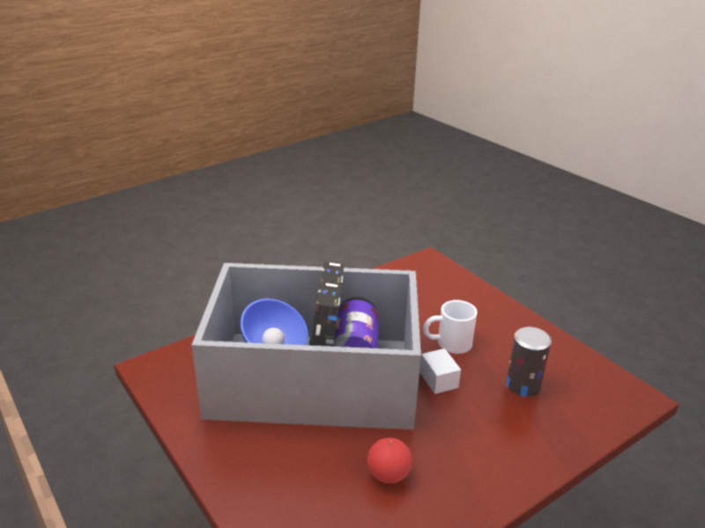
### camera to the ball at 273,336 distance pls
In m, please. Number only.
1.26

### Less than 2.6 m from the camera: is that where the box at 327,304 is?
Yes

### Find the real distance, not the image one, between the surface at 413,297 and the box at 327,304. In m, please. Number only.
0.19

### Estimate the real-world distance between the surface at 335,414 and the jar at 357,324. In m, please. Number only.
0.17

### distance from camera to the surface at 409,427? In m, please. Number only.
1.20

